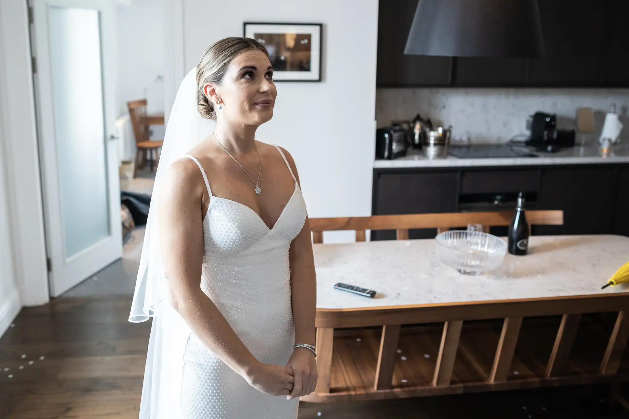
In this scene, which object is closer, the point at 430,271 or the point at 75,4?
the point at 430,271

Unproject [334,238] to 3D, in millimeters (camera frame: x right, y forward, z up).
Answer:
(138, 4089, -201)

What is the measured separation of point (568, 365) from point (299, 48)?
249cm

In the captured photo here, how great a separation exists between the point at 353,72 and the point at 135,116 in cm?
438

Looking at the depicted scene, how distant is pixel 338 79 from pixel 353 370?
2267 millimetres

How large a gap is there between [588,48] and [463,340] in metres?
2.84

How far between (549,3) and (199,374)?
371 centimetres

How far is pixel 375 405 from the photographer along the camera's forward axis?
2.69 m

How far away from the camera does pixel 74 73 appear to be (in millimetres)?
3968

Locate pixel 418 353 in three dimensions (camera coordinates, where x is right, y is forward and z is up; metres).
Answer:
(0.39, 2.27, -0.55)

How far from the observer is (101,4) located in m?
4.16

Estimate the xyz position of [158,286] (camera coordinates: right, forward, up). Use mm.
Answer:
(-443, 1706, -218)

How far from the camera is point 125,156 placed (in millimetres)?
8314

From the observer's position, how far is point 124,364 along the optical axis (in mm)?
3033

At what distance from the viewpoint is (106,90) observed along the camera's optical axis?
168 inches

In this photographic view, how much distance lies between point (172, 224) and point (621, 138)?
4.55 meters

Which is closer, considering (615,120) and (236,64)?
(236,64)

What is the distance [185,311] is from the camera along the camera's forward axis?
4.40ft

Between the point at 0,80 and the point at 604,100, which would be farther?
the point at 604,100

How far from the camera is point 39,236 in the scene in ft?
12.0

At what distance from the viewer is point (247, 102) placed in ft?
4.48

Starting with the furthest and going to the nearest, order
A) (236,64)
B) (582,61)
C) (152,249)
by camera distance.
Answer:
(582,61)
(152,249)
(236,64)

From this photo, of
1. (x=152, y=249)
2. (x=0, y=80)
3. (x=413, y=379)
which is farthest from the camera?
(x=0, y=80)
